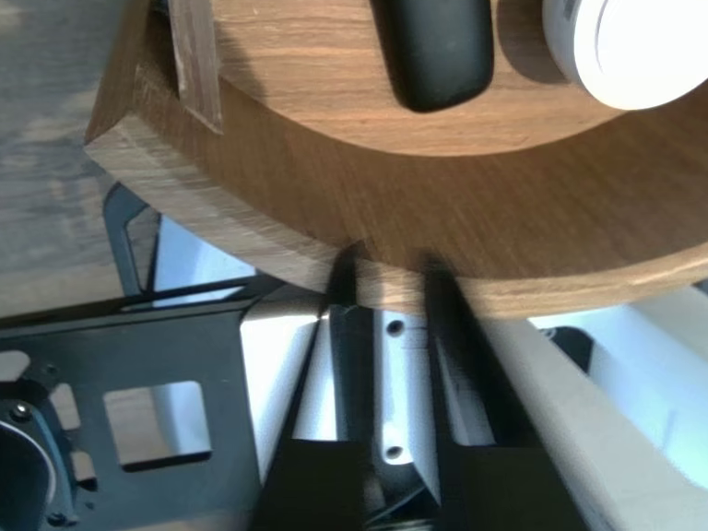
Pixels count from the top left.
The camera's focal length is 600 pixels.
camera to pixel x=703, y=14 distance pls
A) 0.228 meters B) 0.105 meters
A
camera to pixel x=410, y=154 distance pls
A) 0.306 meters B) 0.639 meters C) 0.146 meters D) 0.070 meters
A
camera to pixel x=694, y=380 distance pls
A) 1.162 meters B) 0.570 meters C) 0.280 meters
C
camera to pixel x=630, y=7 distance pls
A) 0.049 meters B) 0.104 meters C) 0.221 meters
C
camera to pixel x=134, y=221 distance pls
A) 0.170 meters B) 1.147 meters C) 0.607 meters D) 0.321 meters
C
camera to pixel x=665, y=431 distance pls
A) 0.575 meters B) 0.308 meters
B
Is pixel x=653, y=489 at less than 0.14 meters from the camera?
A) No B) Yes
A
